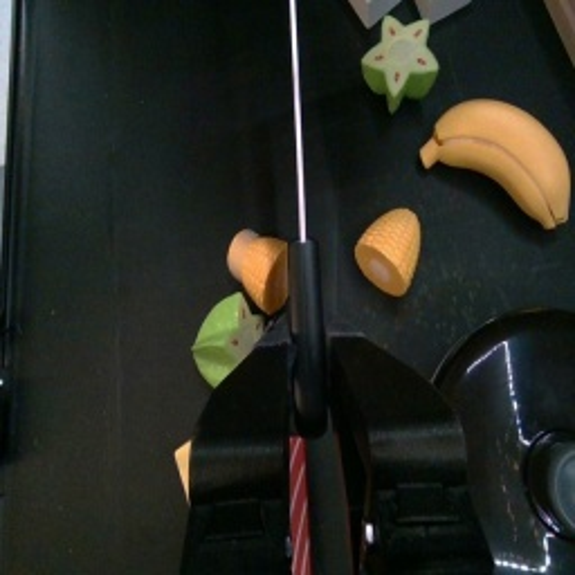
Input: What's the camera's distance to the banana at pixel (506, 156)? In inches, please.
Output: About 8.4 in
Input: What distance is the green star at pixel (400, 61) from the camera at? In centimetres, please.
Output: About 23.4 cm
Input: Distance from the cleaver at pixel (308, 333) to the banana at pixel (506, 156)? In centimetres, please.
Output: About 17.5 cm
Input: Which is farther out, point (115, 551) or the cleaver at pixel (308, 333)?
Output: Point (115, 551)
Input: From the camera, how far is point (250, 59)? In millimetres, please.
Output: About 295 mm
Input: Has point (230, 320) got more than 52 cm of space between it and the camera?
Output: No
